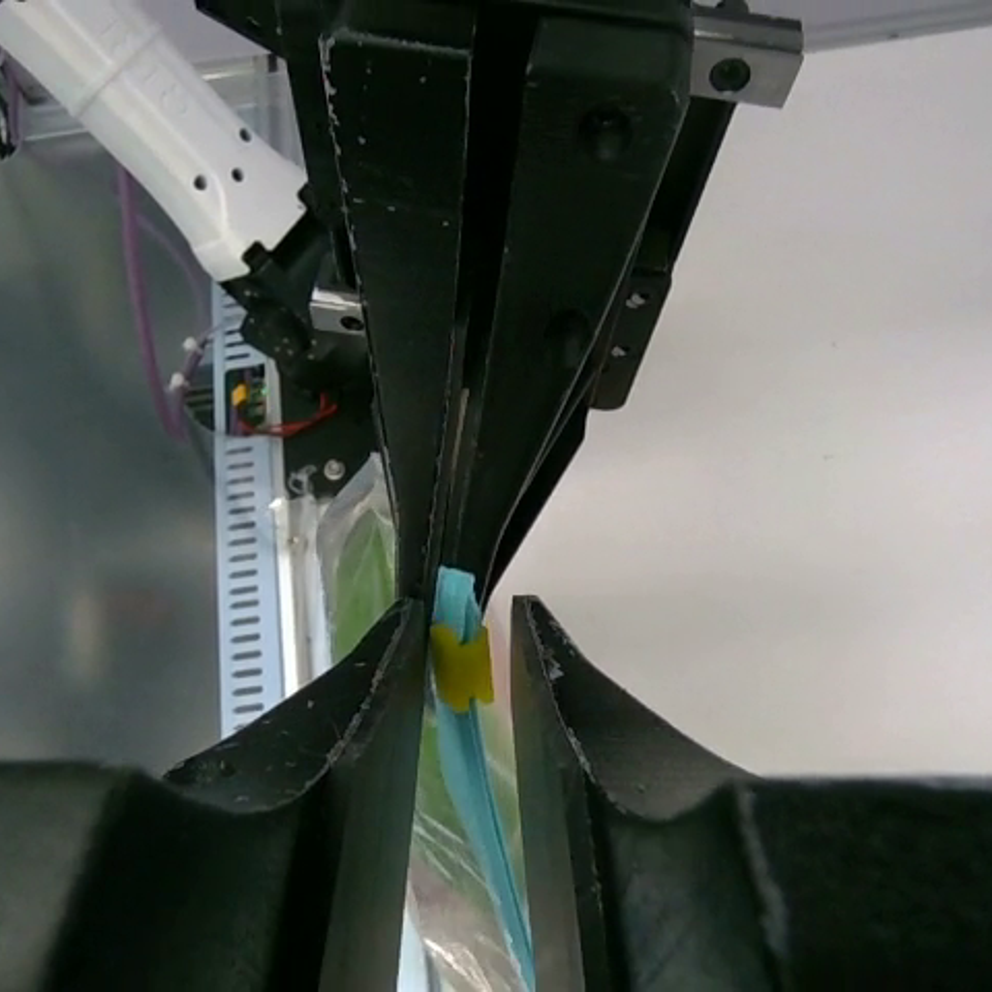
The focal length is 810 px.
| Euclidean distance to the teal zip strip @ (466,765) from fingertips | 3.1 cm |
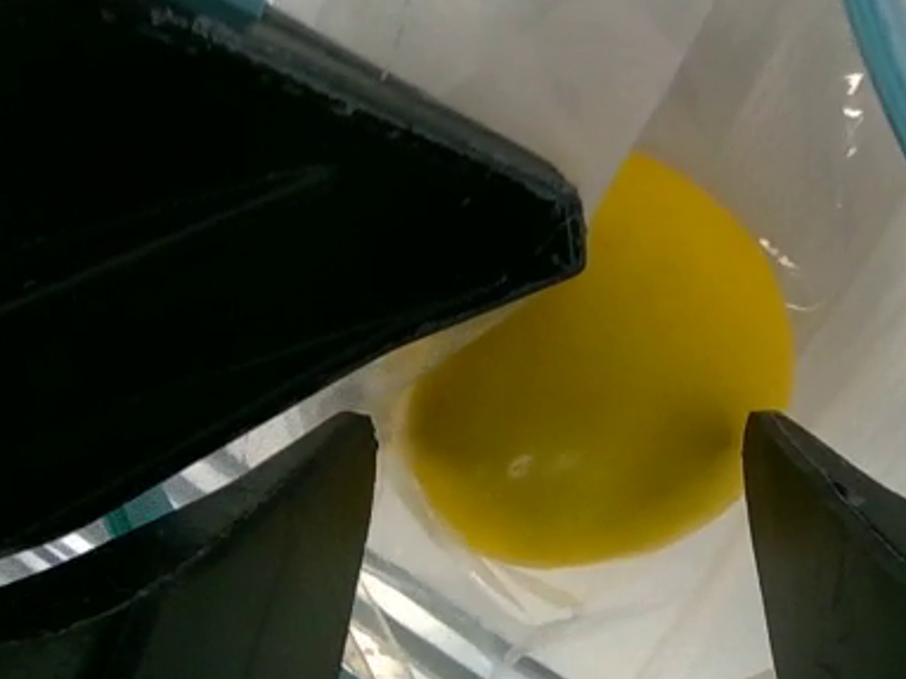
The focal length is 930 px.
| Euclidean distance to the yellow lemon @ (576,436) from fingertips | 0.5 cm |
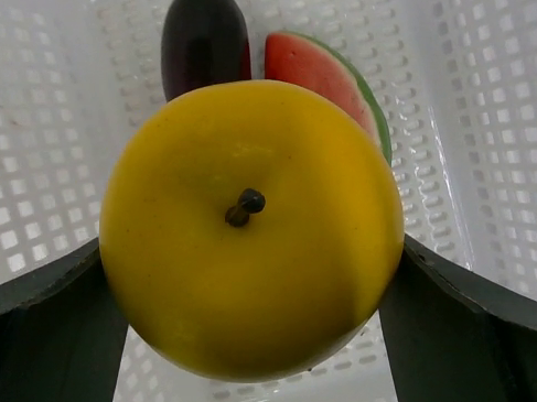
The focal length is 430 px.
| Euclidean distance to the yellow fruit @ (256,300) from fingertips | 5.6 cm |
